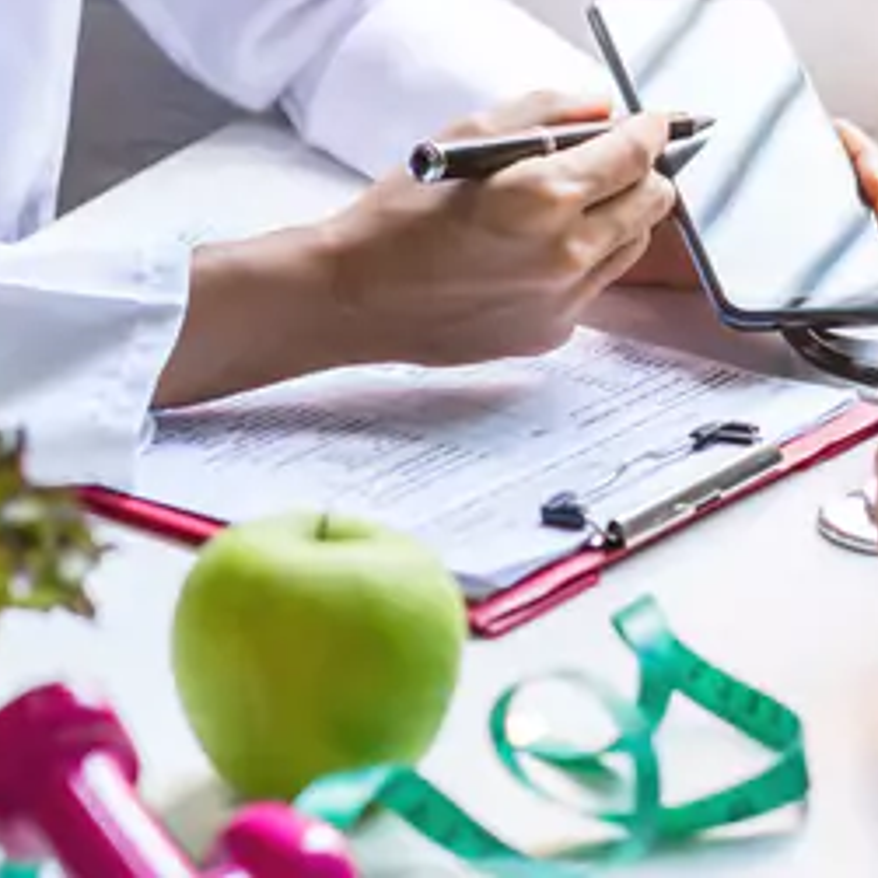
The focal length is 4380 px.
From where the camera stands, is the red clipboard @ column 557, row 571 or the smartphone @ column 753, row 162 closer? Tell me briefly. The red clipboard is closer to the camera.
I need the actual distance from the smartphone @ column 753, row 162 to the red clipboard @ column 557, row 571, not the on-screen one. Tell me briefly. They're about 0.28 m apart.
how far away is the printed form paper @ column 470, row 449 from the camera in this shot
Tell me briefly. 1.49 m or so.
